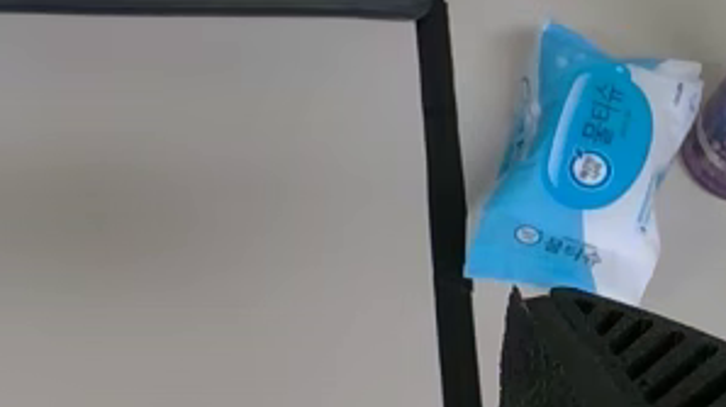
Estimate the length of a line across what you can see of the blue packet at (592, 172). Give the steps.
Real span ≈ 7.3 cm
Edges: (507, 148), (657, 191)
Span in pixels = √((657 − 507)² + (191 − 148)²) = 156 px
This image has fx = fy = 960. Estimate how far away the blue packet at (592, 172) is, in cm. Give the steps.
Depth = focal length × real span / span in pixels = 960 × 7.3 / 156 = 44.9 cm
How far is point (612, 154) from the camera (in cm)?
43.9
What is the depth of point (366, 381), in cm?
44.9
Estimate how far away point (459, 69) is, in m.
0.53
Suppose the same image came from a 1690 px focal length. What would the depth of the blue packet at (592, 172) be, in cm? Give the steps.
Depth = focal length × real span / span in pixels = 1690 × 7.3 / 156 = 79.1 cm
